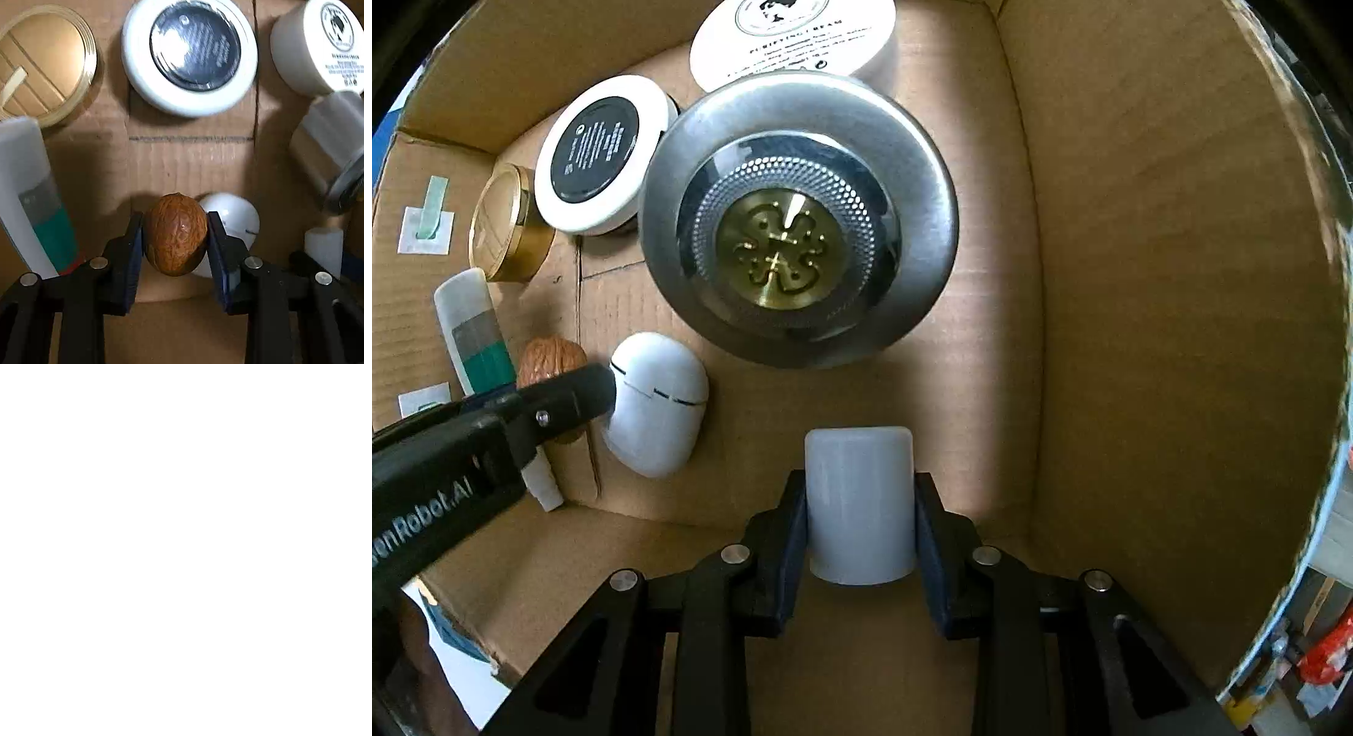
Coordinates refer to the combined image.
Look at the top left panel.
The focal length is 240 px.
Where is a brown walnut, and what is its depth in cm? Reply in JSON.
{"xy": [175, 233], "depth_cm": 9.9}
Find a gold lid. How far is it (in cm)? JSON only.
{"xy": [39, 70], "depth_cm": 10.9}
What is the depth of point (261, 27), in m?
0.143
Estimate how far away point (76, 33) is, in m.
0.112
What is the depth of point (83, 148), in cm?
13.5
